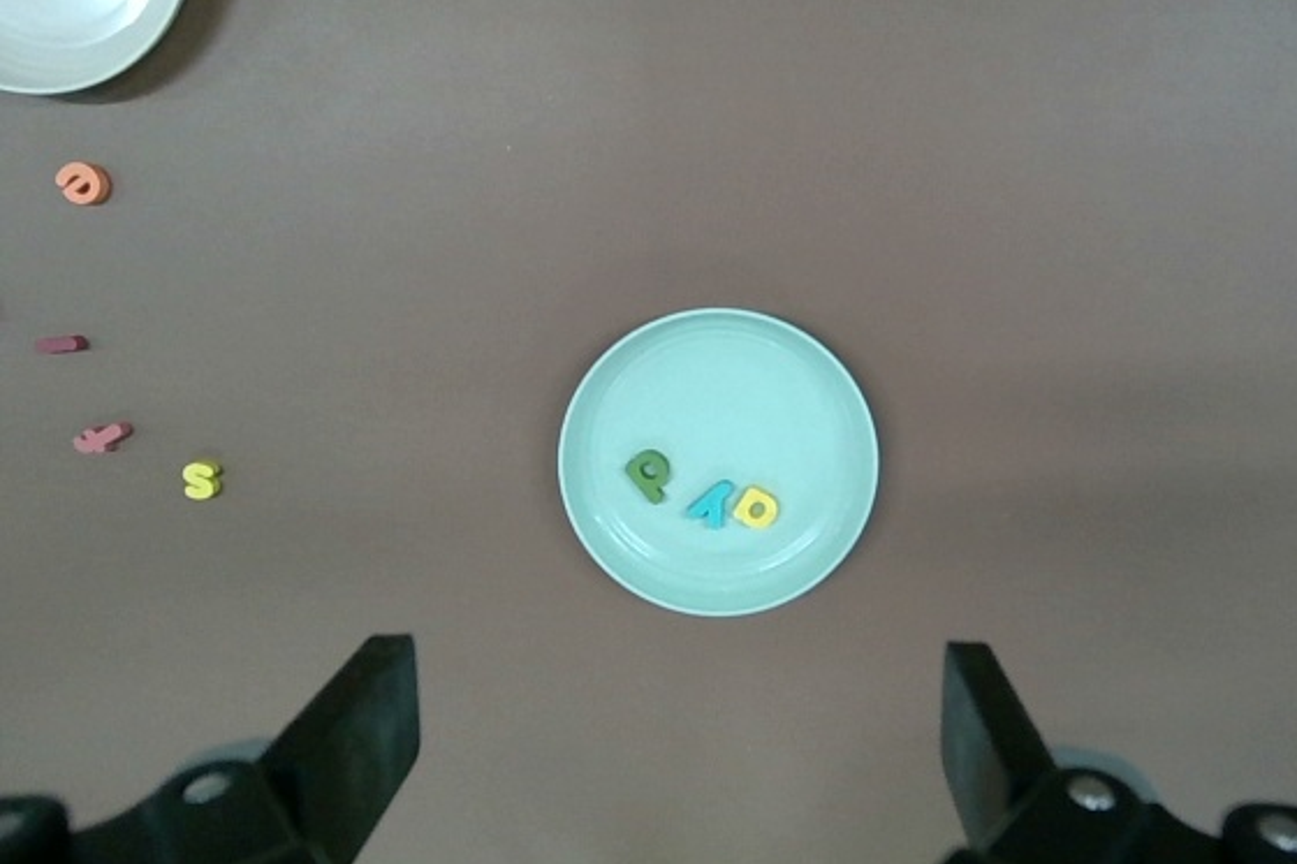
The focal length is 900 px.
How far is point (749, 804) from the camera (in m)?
0.622
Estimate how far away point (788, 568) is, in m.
0.578
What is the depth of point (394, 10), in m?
0.537
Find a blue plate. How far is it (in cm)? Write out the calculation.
Position in the image: (719, 464)
Edge pixels: (559, 462), (876, 462)
Apparent size = 876 - 559 = 317 px
Real size ≈ 19.8 cm
Depth = focal length · real size / apparent size = 900 · 19.8 / 317 = 56.2 cm
